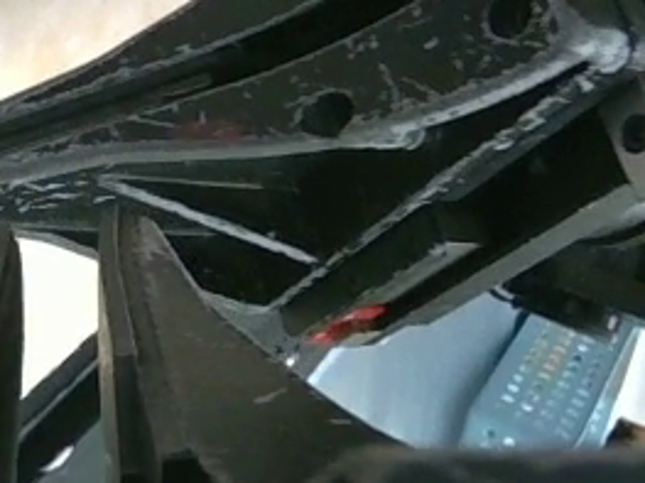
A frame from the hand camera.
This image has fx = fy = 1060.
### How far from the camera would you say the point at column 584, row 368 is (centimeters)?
101.6 centimeters

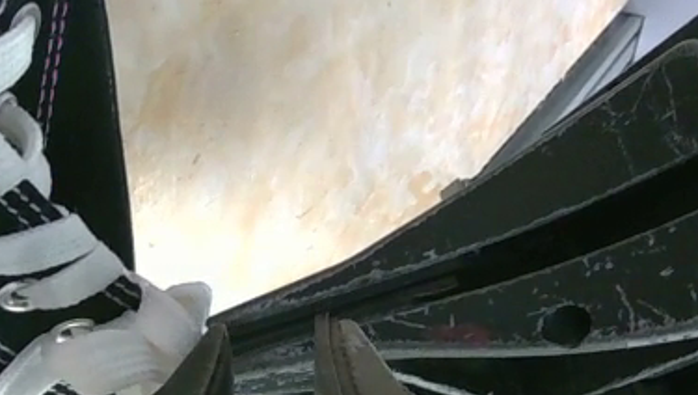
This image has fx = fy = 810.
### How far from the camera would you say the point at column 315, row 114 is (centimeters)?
30.2 centimeters

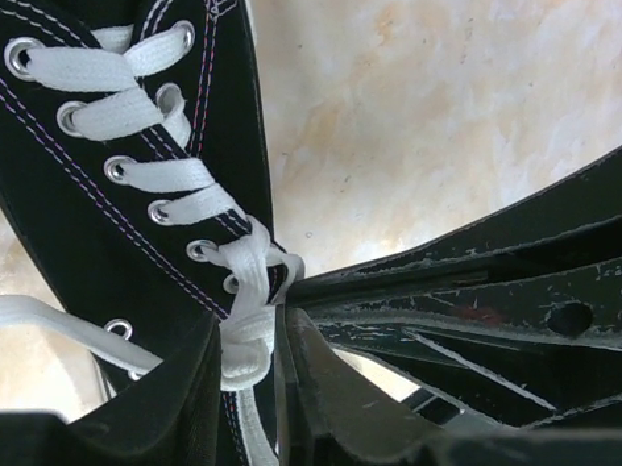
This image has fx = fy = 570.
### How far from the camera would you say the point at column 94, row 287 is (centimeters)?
15.9 centimeters

